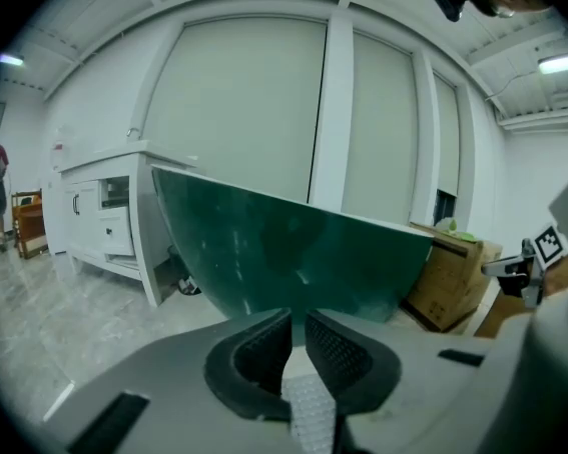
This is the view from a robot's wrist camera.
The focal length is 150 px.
**Question:** Which lies at a shorter distance from the camera: the point at <160, 236> or the point at <331, 121>?
**Answer:** The point at <160, 236>

**Question:** What's the camera's distance to the point at <431, 249>?
**Answer:** 57.4 cm

**Question:** Give me the depth of the point at <211, 219>.
**Answer:** 29.3 cm

**Question:** How far away does the point at <258, 115> sit from the point where this was shot?
**Answer:** 99.6 cm

**Question:** 200 cm — is the point at <273, 102> closer than that to the camera? Answer yes or no.
**Answer:** Yes

